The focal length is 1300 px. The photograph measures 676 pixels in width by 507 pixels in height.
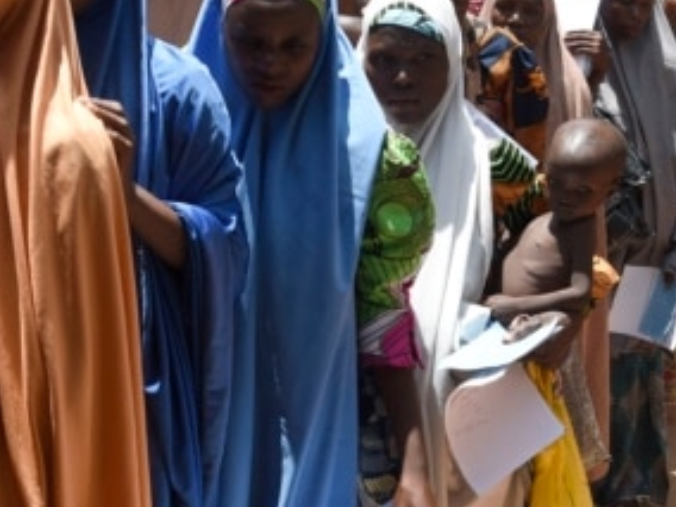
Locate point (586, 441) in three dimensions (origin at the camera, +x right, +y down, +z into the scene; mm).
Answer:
(652, 493, 3412)

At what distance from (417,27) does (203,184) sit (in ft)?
2.80

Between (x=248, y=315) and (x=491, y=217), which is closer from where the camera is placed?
(x=248, y=315)

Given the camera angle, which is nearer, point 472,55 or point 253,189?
point 253,189

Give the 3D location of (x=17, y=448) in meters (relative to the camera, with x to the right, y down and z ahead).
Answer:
(-0.44, 0.27, 1.76)

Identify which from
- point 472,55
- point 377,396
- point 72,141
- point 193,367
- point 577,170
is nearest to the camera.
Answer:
point 72,141

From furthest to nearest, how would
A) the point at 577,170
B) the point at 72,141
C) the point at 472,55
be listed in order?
the point at 472,55 → the point at 577,170 → the point at 72,141

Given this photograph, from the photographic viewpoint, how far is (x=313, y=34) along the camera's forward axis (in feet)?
7.59

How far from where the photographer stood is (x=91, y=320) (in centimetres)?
185

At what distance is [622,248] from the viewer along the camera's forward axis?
182 inches

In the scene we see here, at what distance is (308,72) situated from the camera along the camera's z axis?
7.69 feet

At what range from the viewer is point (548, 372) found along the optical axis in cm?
300

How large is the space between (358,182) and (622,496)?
3.16 metres

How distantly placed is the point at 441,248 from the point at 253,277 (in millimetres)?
567

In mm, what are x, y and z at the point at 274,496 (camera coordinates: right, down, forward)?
(-112, 430, 2296)

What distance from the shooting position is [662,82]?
489cm

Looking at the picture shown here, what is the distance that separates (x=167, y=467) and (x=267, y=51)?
0.75 meters

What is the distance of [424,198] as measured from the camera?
8.02 ft

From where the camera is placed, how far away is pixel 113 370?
1894 mm

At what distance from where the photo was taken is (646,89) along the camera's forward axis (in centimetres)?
488

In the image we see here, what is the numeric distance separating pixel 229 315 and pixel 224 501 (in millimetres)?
338

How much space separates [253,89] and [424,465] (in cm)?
80
